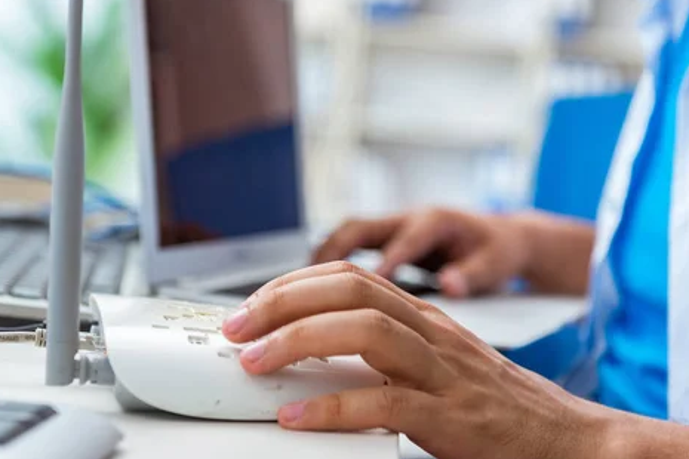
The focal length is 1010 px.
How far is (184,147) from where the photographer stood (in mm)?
1069

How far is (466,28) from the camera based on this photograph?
4122mm

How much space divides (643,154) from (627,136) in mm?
109

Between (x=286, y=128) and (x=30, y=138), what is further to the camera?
(x=30, y=138)

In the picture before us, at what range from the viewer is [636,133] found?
49.2 inches

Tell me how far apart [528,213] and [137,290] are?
0.75 m

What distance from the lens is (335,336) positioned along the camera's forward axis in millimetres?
557

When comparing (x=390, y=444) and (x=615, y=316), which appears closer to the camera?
(x=390, y=444)

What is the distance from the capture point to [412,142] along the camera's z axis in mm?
4307

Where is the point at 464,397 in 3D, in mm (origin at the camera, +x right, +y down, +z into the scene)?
(71, 99, 592)

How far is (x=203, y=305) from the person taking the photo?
0.69 metres

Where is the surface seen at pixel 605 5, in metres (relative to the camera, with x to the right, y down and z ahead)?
(1.10, -0.95, 4.23)

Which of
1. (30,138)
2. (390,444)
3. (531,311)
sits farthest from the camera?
(30,138)

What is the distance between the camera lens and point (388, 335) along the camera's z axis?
0.56 meters

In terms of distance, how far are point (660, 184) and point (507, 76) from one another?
10.5ft

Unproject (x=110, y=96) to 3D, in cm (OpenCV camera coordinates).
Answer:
(-93, -53, 404)

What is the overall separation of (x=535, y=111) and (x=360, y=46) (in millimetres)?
758

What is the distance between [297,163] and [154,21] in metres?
0.48

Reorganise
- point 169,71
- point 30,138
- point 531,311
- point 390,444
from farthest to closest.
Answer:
point 30,138 → point 531,311 → point 169,71 → point 390,444

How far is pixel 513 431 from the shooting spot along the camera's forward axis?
1.99ft

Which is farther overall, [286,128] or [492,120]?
[492,120]

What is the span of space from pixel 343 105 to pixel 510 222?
108 inches

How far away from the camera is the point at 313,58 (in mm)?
4186
